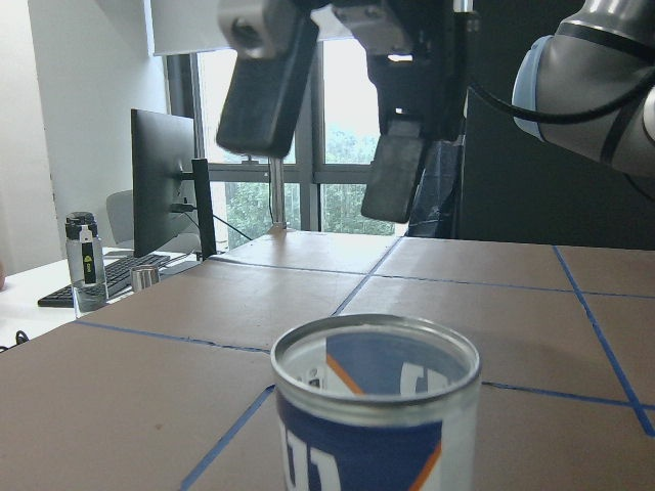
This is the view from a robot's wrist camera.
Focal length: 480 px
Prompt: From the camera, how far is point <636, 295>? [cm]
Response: Somewhere near 86.5 centimeters.

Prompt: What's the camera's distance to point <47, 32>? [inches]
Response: 81.2 inches.

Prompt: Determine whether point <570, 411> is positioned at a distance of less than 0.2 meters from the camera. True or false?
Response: False.

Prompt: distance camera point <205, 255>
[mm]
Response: About 1301 millimeters.

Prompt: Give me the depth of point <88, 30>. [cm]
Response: Depth: 227.6 centimeters.

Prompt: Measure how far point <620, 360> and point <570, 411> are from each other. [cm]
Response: ~16.7 centimeters

